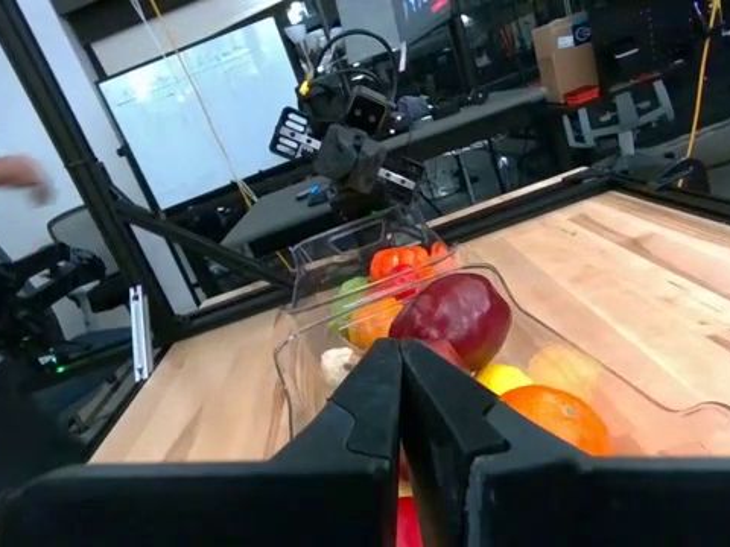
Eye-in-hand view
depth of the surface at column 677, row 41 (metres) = 2.17
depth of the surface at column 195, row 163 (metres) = 2.71
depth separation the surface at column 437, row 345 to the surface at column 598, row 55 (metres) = 1.80
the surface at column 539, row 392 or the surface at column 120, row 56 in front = surface at column 539, row 392
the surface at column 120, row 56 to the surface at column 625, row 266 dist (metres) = 3.04
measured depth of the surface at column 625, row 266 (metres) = 0.52
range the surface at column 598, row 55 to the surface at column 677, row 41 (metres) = 0.41
